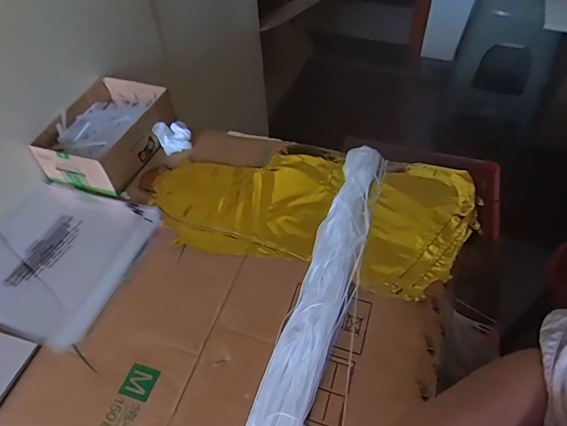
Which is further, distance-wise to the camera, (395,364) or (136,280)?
(136,280)

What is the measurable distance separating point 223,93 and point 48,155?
693 mm

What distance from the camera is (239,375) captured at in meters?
0.465

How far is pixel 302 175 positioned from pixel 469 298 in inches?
17.47

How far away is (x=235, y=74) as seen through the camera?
4.211 ft

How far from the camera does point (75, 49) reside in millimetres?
793

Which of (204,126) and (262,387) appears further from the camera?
(204,126)

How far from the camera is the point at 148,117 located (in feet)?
2.237

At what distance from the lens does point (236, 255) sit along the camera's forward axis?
0.563m

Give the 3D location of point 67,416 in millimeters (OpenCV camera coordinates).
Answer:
(-219, 206, 445)

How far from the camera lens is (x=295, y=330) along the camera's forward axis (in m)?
0.478

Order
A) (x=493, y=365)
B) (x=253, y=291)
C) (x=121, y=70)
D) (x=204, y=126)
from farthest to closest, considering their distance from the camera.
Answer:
(x=204, y=126) → (x=121, y=70) → (x=253, y=291) → (x=493, y=365)

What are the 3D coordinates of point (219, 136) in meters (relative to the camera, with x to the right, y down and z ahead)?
(-0.106, -0.128, 0.731)

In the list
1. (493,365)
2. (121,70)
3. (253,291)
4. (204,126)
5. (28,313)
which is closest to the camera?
(493,365)

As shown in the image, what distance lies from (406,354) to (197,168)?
0.400m

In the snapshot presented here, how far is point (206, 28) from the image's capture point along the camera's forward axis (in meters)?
1.403

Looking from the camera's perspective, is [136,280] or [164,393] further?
[136,280]

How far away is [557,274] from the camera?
0.964 meters

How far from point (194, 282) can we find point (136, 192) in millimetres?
194

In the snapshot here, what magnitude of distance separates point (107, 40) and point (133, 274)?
0.486m

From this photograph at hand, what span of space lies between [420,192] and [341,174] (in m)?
0.119

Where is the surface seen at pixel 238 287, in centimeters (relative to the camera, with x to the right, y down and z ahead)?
(-5.5, 9.0, 53.4)

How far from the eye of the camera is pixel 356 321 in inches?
19.88
